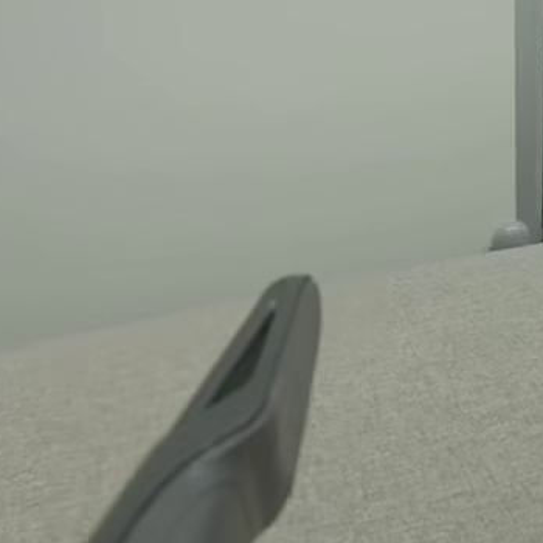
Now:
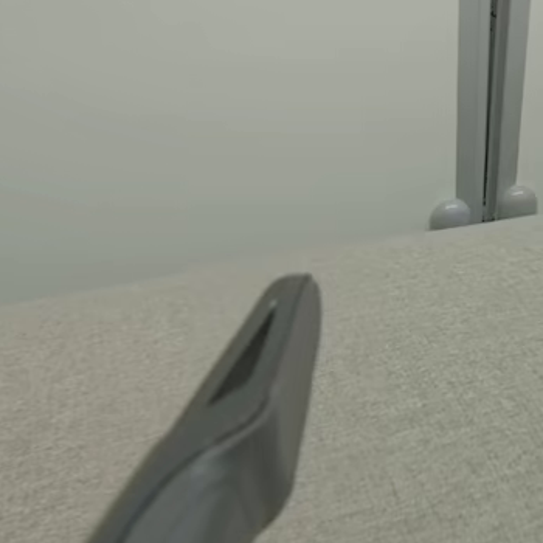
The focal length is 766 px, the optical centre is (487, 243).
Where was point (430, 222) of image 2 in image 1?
[491, 244]
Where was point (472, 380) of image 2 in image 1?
out of view
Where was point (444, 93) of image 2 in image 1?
[502, 121]
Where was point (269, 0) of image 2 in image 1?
[338, 41]
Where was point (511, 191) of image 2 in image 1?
out of view
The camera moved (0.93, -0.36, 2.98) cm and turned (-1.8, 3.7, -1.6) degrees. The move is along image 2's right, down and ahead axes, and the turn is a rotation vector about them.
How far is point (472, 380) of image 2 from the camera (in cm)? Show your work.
In image 1: out of view, so can't triangulate
Estimated depth ≈ 27.9 cm
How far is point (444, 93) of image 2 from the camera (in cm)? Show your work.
In image 1: (502, 121)
Lens distortion: small
Without the rotation = (502, 121) rotated by (1.8, -3.7, 1.6) degrees = (456, 96)
Parallax in x = 456 − 444 = 12 px
Pixels from centre = 456 − 487 = -31 px
Depth = (focal length × move right − pixels from centre × move ahead) / parallax = (766 × 0.93 − (-31) × 2.98) / 12 = (712.38 − (-92.38)) / 12 = 804.76 / 12 = 67.1 cm
